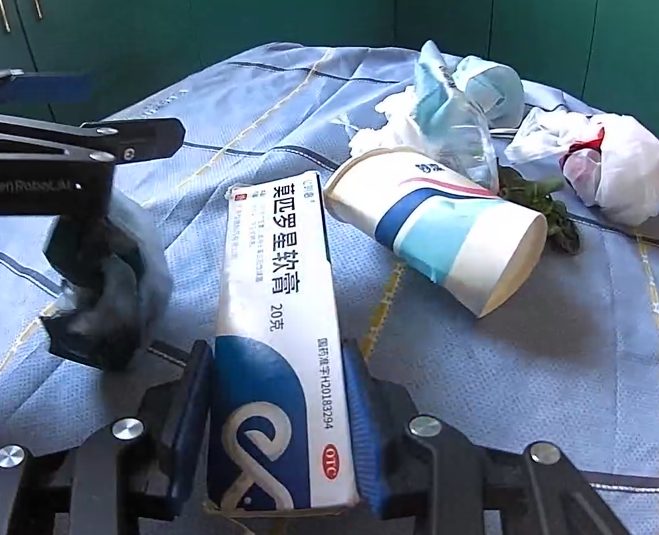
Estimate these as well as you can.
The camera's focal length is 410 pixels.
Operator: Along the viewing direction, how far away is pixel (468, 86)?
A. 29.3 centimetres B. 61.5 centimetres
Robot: A
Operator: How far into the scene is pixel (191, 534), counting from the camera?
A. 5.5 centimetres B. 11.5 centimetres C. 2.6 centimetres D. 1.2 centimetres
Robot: B
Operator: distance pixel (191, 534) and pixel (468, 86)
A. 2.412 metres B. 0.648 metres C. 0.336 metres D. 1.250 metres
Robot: C
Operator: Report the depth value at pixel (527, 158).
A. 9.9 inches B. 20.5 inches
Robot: A
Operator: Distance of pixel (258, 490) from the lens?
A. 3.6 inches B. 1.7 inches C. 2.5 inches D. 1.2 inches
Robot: A
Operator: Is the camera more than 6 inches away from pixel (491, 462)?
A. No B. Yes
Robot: A
